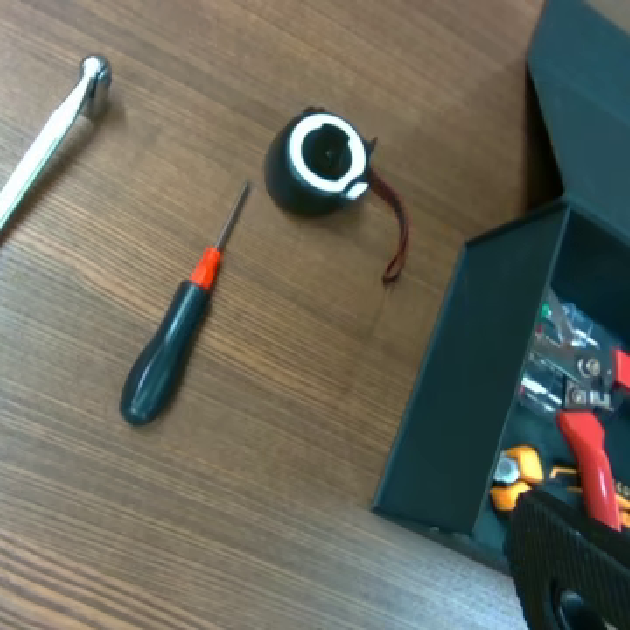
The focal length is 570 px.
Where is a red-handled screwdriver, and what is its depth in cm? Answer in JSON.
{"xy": [161, 364], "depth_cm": 28.1}
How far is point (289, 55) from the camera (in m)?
0.352
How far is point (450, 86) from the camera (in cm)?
38.6
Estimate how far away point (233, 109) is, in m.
0.334
